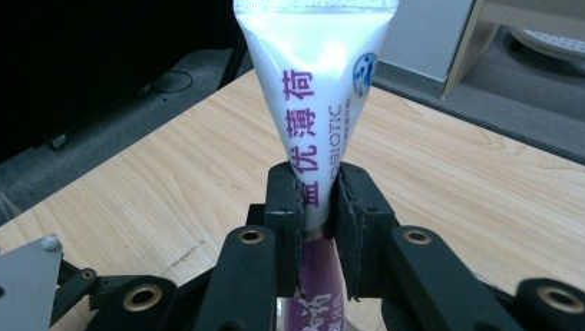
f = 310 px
[INFO] the surface at (171, 80) camera distance (mm): 1606
[INFO] depth to the surface at (390, 185) (mm): 276
[INFO] camera range to the surface at (415, 60) (mm): 1313
[INFO] the surface at (395, 176) observed depth (mm): 283
[INFO] the surface at (224, 321) depth from viewpoint (mm): 48
[INFO] lens-to-surface at (539, 219) distance (mm): 245
